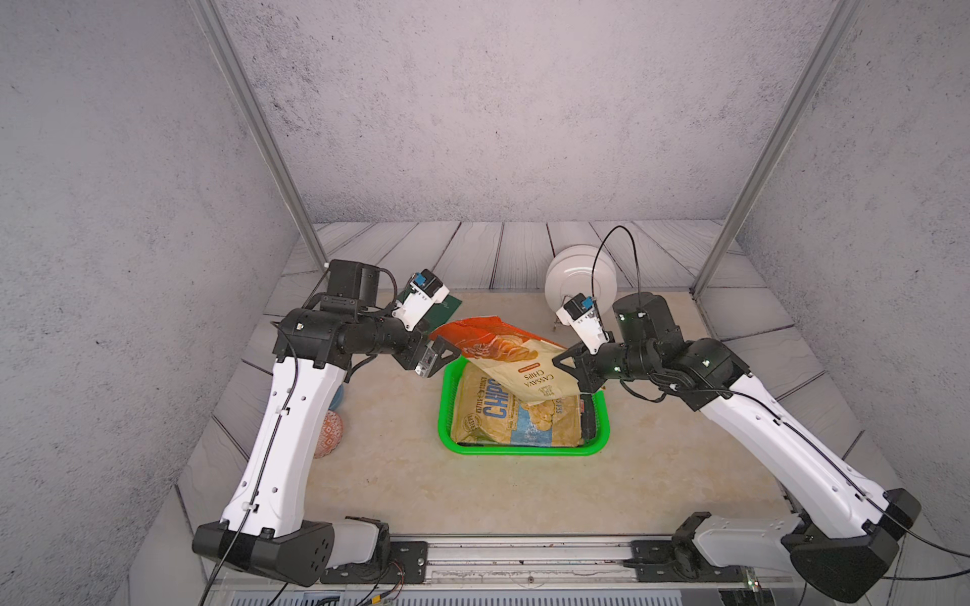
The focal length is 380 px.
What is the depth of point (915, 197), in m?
0.62
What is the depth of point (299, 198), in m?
1.01
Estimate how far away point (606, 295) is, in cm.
106.1
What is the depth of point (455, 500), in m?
0.83
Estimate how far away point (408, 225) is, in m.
1.09
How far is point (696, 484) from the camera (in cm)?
84.8
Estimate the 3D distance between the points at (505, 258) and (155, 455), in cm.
90.1
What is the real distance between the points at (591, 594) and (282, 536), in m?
0.60
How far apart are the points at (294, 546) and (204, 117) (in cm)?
77.1
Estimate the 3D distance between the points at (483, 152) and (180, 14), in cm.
59.7
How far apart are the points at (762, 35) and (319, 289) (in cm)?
95.6
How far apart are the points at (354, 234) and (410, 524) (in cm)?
78.1
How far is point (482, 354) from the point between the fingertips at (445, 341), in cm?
7.7
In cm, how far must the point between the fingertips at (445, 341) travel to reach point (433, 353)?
10.2
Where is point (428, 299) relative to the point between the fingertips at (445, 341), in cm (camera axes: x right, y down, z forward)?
-1.5, -6.9, -9.3
